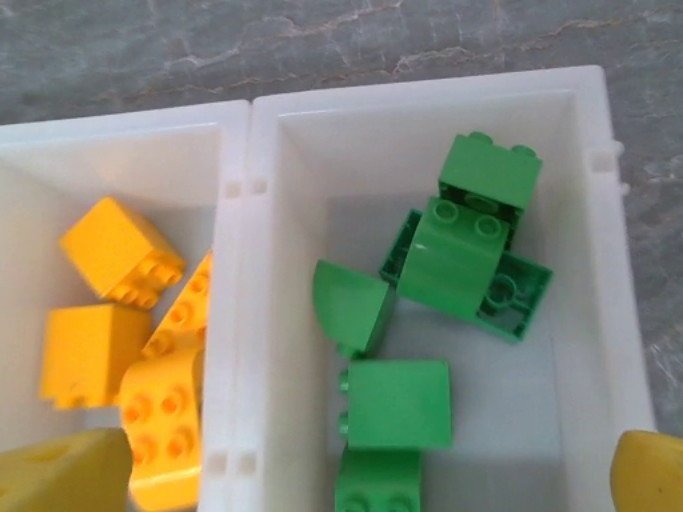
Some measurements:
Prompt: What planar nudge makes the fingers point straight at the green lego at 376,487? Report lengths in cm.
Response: right 0.1 centimeters / down 8.6 centimeters

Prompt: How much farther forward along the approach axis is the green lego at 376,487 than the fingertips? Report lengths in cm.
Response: 6.6 centimeters

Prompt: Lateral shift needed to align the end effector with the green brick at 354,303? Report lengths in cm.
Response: left 0.8 centimeters

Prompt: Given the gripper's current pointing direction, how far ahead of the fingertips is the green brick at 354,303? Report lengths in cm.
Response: 11.0 centimeters

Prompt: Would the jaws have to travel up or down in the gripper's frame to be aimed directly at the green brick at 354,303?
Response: down

